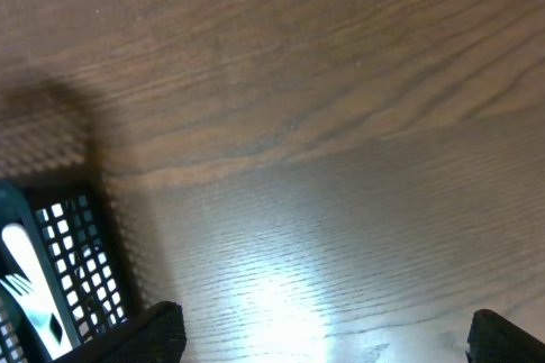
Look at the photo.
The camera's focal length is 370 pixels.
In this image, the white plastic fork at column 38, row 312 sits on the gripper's left.
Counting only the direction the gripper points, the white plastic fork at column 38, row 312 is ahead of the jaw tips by 7 inches.
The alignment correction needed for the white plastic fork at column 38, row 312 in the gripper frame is 10 inches to the left and 6 inches down.
